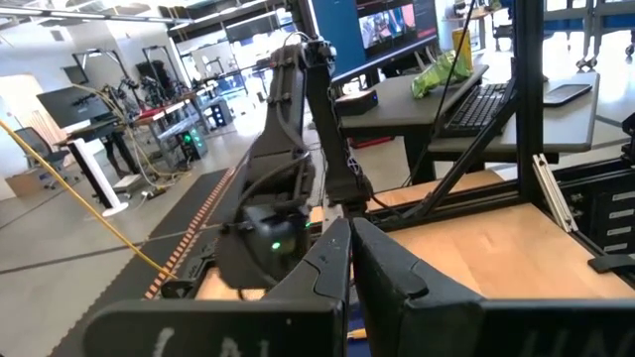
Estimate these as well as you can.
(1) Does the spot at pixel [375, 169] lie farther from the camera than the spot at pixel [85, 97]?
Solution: no
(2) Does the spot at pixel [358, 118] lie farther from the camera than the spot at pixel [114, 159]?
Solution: no
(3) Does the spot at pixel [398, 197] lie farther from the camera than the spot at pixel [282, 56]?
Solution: yes
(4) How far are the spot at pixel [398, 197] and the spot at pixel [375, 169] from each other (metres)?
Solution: 2.16
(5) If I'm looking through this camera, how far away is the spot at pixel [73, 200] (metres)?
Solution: 4.44
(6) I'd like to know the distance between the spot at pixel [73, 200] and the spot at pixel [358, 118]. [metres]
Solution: 4.96
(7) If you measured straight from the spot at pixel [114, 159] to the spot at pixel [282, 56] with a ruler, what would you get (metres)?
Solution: 4.69
